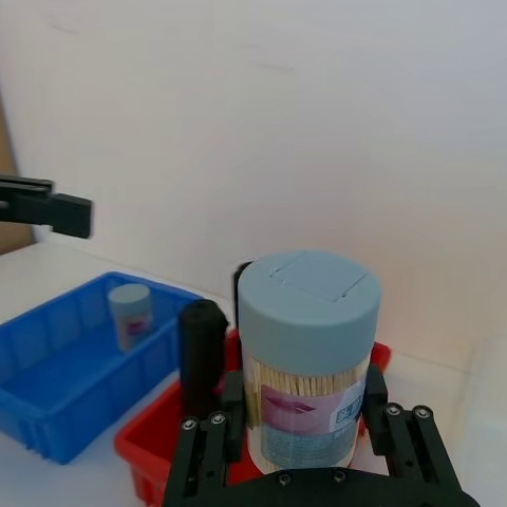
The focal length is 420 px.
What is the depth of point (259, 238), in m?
0.609
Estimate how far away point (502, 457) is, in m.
0.405
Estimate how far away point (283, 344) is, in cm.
11.8
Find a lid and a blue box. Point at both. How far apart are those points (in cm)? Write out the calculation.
Lid: pixel (307, 301), depth ≈ 12.3 cm
Blue box: pixel (47, 377), depth ≈ 49.9 cm
Difference in the image plane ≈ 33.1 cm
Depth difference = 49.9 − 12.3 = 37.6 cm
Total distance = √(difference in the image plane² + depth difference²) = √(33.1² + 37.6²) = 50.1 cm
